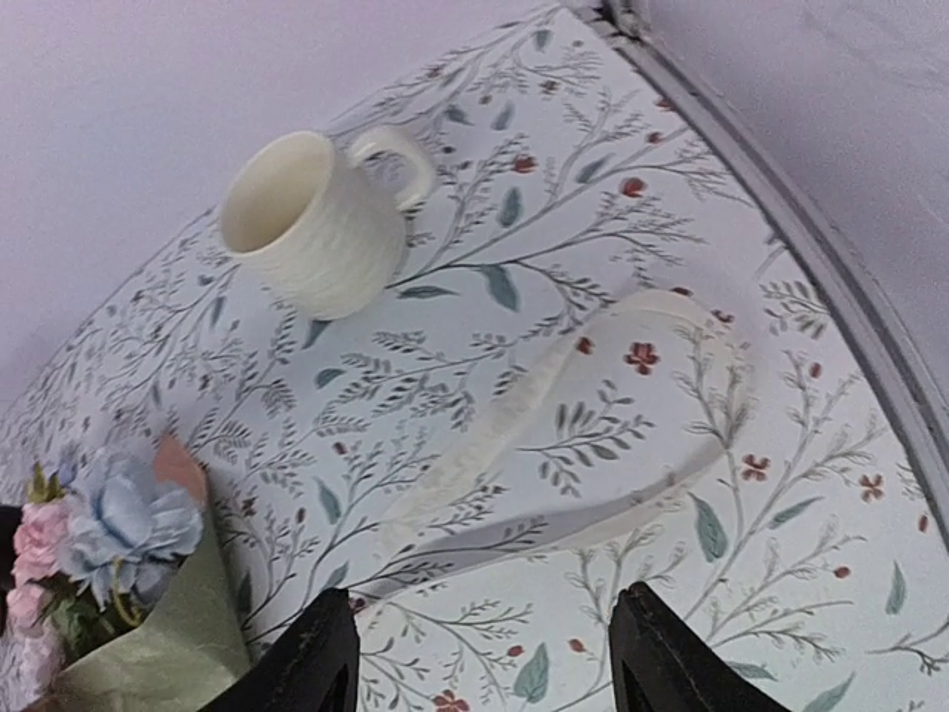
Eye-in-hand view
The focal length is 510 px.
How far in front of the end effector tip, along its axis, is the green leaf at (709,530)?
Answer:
0.09 m
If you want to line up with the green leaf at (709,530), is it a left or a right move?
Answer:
Right
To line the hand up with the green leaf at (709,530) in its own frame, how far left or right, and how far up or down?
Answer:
0.11 m right and 0.08 m down
